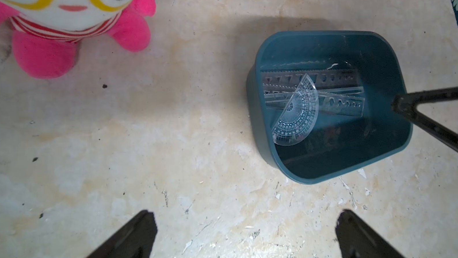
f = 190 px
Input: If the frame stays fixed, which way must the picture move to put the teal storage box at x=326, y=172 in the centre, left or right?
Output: left
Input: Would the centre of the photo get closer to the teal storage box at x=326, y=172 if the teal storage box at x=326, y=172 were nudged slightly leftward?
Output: yes
